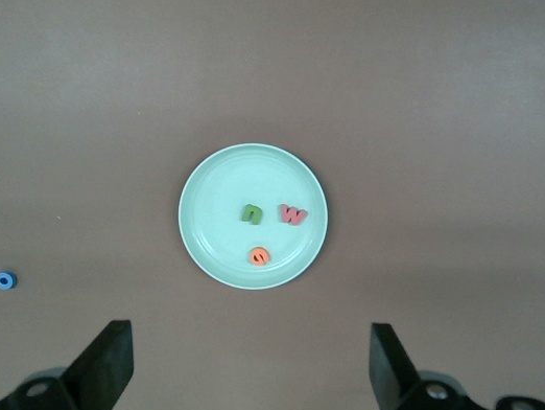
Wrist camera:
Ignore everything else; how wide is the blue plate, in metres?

0.199 metres

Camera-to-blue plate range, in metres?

0.550 metres

